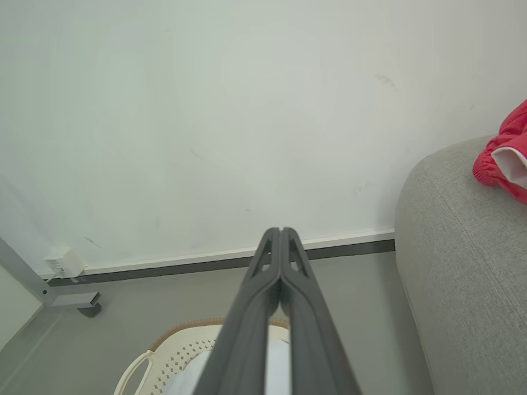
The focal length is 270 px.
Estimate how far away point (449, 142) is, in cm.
54.6
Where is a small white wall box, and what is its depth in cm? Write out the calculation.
Location: (66, 265)
Edge pixels: (59, 254), (75, 276)
Size in the image = sqrt((75 - 59)^2 + (276 - 254)^2) = 27 px
Physical size: about 9.4 cm
Depth = focal length * physical size / size in the image = 270 * 9.4 / 27 = 94.0 cm
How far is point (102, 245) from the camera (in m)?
0.860
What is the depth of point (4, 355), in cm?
69.0
